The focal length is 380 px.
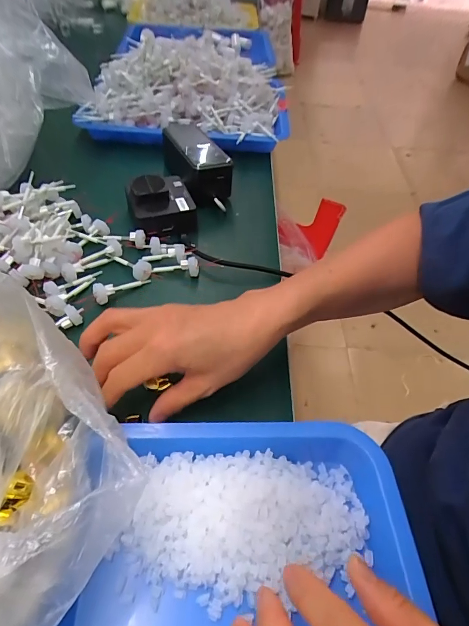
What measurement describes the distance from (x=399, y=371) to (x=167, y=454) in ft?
3.57

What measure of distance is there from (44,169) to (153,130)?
0.18 meters

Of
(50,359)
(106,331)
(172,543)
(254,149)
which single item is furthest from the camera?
(254,149)

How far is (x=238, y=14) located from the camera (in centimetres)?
107.8

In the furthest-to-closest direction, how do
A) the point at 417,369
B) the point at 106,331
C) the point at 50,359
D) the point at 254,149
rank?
the point at 417,369 > the point at 254,149 > the point at 106,331 > the point at 50,359

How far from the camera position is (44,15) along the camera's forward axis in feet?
3.37

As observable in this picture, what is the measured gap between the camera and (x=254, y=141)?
57.9 cm

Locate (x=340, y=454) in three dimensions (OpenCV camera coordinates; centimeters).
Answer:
(7.9, 10.5, 28.4)

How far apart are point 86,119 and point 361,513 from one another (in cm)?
62.6

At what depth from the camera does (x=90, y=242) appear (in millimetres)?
429

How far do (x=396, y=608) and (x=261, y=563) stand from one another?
0.09 metres

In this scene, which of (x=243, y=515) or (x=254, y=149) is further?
(x=254, y=149)

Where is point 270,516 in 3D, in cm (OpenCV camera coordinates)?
(2.3, 13.2, 24.7)

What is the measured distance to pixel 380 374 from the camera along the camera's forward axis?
3.944 feet

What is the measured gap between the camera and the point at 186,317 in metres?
0.28

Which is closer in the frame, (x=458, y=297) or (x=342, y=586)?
(x=342, y=586)

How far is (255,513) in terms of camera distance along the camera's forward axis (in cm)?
24.6

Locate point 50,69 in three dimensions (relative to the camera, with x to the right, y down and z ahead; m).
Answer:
(-0.213, -0.282, 0.440)

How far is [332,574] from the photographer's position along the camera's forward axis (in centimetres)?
24.1

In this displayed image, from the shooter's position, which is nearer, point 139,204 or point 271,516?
point 271,516

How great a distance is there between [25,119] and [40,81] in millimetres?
46

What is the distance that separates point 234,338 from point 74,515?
0.15 meters

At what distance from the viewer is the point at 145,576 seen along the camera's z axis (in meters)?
0.23
